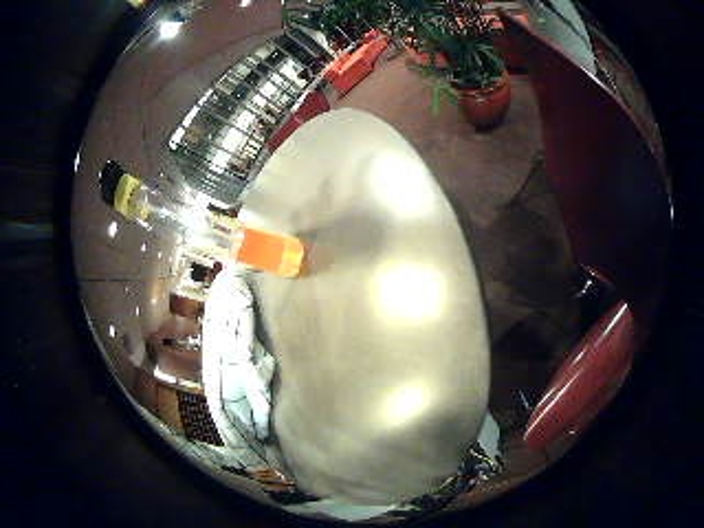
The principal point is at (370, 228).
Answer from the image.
Can you tell how far pixel (522, 269) is from the camera? 568 millimeters.
How much distance separates the camera from pixel (388, 82)? 2044 millimeters.
Which sits closer to the camera, pixel (309, 302) or pixel (524, 229), in this frame? Pixel (309, 302).
